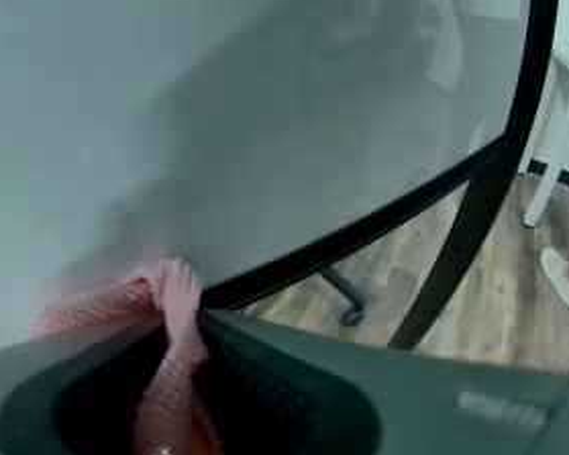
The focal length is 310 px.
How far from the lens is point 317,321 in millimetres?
1076

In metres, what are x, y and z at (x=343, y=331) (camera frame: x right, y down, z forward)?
(0.200, 0.338, 1.072)

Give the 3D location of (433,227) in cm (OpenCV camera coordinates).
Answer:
(65.1, 1.8, 141.3)

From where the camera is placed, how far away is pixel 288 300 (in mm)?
1097

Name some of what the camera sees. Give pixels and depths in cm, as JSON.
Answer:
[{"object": "pink cloth", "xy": [174, 411], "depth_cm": 9.6}]

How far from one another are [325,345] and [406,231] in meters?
1.389

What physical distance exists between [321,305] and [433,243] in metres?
0.578

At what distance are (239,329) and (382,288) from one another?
1.177 m

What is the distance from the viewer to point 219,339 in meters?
0.100

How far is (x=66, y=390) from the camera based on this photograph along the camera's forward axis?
53 mm

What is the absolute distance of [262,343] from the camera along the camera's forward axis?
8.9 cm

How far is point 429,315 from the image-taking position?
0.471m

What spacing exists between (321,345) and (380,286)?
1182 mm

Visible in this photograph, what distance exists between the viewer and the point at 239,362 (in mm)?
93

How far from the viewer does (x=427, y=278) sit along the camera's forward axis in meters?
0.444
